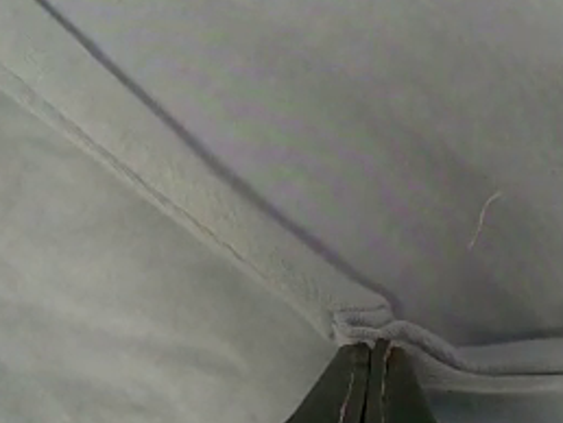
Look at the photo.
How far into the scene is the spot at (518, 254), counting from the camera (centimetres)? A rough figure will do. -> About 17 cm.
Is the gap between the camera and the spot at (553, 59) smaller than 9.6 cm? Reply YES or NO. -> NO.
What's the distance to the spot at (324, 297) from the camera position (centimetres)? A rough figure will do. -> About 19 cm.
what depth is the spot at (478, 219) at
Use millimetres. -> About 175 mm.
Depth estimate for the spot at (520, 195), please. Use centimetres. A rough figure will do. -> About 17 cm.
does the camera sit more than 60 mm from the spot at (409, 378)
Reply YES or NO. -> YES.
